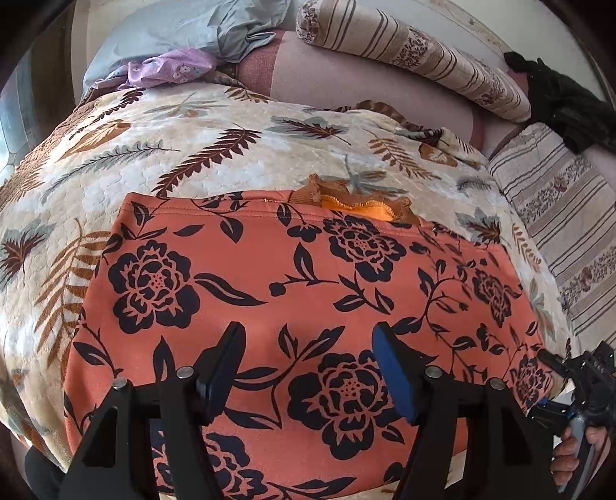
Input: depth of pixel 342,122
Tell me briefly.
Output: In this image, the depth of pixel 342,122 is roughly 43.5 cm.
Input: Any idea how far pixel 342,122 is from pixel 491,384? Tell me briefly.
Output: Pixel 342,122 and pixel 491,384 sit about 51.2 cm from each other.
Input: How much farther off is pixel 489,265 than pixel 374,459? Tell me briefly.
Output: The distance from the camera to pixel 489,265 exceeds that to pixel 374,459 by 14.1 cm.
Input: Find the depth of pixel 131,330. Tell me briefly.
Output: From the lens, pixel 131,330 is about 11.6 cm away.
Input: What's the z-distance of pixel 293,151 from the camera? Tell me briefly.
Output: Measured from the camera, pixel 293,151 is 31.7 cm away.
